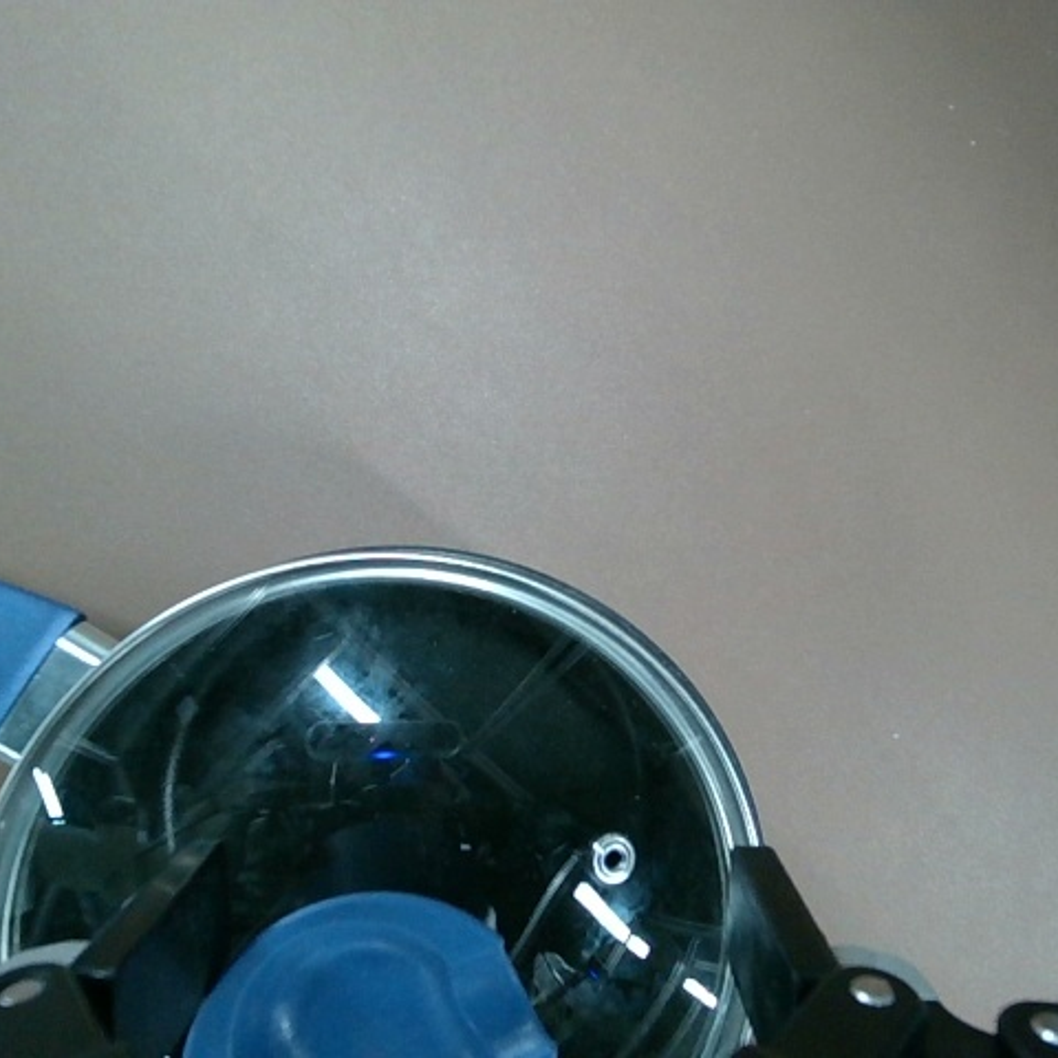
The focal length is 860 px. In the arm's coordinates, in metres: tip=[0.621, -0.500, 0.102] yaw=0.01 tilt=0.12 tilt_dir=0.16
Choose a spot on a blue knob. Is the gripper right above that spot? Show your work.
Blue knob: pixel (375, 981)
Going straight down, the gripper lands at: (482, 861)
Error right in the image ~ -0.018 m
Error up in the image ~ -0.007 m
Image right, in the arm's axes = (cos(yaw), sin(yaw)) = (cos(0.01), sin(0.01)) = (1.000, 0.010)
Image up, in the arm's axes = (-sin(yaw), cos(yaw)) = (-0.010, 1.000)
Move = error right * image right + error up * image up = -0.018 * (1.000, 0.010) + (-0.007) * (-0.010, 1.000) = (-0.018, -0.007) m
Target = tip + move = (0.621, -0.500) + (-0.018, -0.007) = (0.603, -0.507) m
Length of the move = sqrt((-0.018)**2 + (-0.007)**2) = 0.019 m
Lined up (within 0.02 m)? 0.019 < 0.02, so yes
